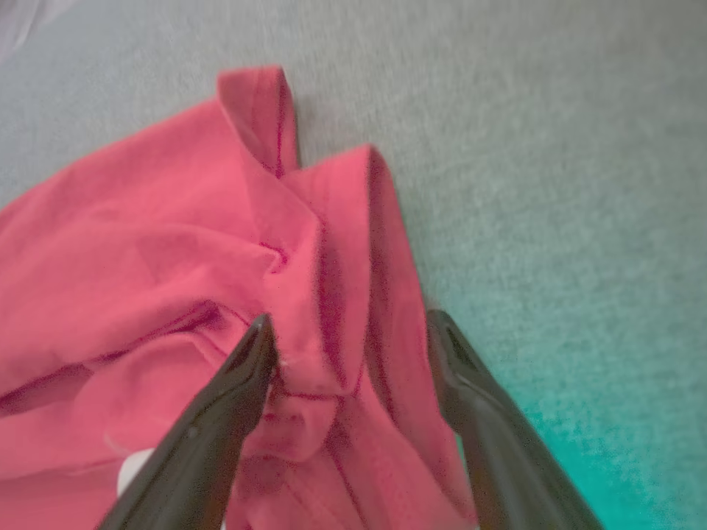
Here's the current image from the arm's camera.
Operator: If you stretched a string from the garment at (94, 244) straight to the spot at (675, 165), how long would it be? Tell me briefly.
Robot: About 17.5 centimetres, straight-line.
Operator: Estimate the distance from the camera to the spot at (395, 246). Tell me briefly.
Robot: 10.4 centimetres, roughly.
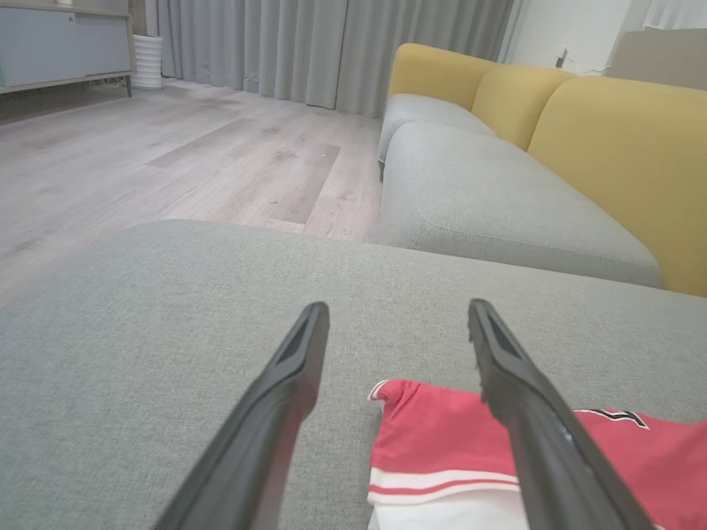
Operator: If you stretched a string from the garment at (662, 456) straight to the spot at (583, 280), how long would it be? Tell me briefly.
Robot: About 30.9 centimetres, straight-line.
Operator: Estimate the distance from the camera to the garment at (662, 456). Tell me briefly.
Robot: 19.7 centimetres, roughly.
